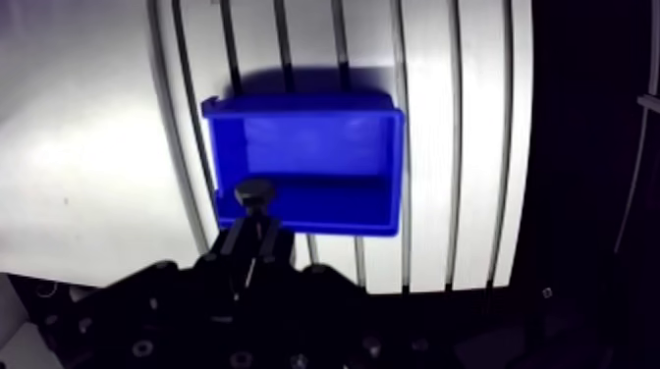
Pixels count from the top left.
more distant of the spot at pixel (507, 259) / the spot at pixel (493, 115) = spot at pixel (507, 259)
the spot at pixel (524, 106) ↔ the spot at pixel (315, 174) distance (millimeters) = 212
the spot at pixel (479, 132) z distance from camera (millimeters) = 325
camera-to-spot at pixel (604, 31) distance (millimeters) = 968
the spot at pixel (524, 106) depth from viewpoint (millimeters) = 308
the spot at pixel (185, 211) camera range (millimeters) = 388
distance from camera to the spot at pixel (315, 174) (millimeters) = 363
